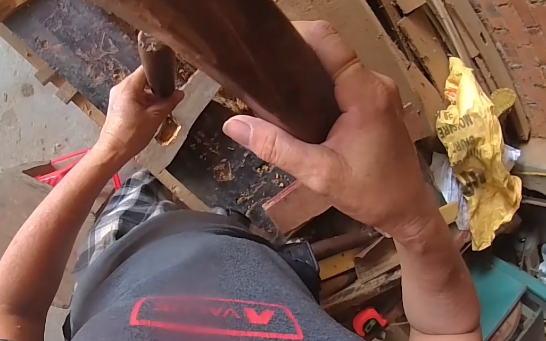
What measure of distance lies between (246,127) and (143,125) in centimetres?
19.9

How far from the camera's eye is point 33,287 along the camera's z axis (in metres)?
0.236

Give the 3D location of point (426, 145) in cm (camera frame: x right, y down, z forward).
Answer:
(60.7, -11.8, 119.9)

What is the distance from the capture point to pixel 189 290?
9.14 inches

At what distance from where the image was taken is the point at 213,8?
11.3cm

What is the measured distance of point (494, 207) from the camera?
1227 mm

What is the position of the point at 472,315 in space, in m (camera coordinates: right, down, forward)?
(0.197, 0.125, 0.249)

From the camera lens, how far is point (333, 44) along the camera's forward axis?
0.149 meters

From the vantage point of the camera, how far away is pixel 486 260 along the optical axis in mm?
1448

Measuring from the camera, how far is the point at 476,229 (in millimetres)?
1202

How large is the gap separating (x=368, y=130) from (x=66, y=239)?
294 mm

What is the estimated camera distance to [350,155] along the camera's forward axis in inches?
6.57

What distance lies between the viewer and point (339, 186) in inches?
6.67

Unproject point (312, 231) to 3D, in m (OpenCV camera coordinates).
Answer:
(0.077, 0.114, 0.617)
